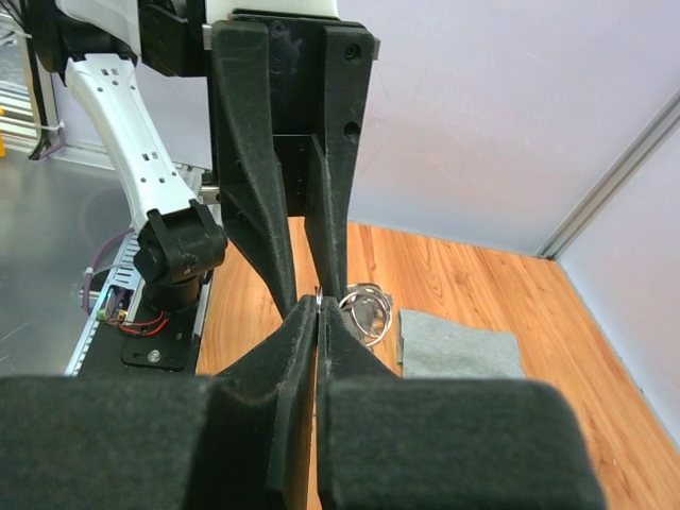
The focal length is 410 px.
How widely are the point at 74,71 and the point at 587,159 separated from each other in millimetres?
841

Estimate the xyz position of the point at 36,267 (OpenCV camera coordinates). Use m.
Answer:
(-0.374, 0.019, 0.509)

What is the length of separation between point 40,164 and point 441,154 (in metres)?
0.670

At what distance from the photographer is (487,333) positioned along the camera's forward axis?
0.631 m

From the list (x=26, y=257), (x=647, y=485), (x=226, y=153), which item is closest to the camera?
(x=226, y=153)

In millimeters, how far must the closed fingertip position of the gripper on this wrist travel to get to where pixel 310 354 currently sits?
53

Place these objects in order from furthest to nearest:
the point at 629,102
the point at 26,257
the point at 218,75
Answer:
the point at 629,102 > the point at 26,257 > the point at 218,75

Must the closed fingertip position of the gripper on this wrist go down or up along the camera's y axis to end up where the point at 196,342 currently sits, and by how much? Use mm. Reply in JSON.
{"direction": "down", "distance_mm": 91}

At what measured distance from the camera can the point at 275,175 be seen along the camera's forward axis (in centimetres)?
17.2

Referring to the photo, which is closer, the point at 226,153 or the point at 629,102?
the point at 226,153

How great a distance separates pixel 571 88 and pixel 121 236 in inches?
29.81

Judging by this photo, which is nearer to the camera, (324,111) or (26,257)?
(324,111)

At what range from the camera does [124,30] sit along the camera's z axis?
33.4 centimetres

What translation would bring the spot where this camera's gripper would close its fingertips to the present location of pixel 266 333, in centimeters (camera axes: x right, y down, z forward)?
(-8.7, 8.7, 39.7)

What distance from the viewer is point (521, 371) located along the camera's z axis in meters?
0.607

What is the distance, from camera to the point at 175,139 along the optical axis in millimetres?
718

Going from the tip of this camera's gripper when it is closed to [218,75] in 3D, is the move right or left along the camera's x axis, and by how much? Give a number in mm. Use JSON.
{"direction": "left", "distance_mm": 40}

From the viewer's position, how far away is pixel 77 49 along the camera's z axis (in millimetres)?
423

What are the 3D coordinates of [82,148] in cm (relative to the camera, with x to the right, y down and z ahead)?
(-42.8, -17.5, 68.8)

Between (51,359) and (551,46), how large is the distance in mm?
807

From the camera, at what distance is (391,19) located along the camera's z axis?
1.982 feet

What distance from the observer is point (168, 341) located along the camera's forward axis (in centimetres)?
48.8

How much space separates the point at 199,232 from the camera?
44.2cm

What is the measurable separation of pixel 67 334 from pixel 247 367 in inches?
18.89

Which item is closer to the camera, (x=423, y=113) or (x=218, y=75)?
(x=218, y=75)

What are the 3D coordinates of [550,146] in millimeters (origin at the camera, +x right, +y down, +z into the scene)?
(400, -199, 767)

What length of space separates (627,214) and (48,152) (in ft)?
3.382
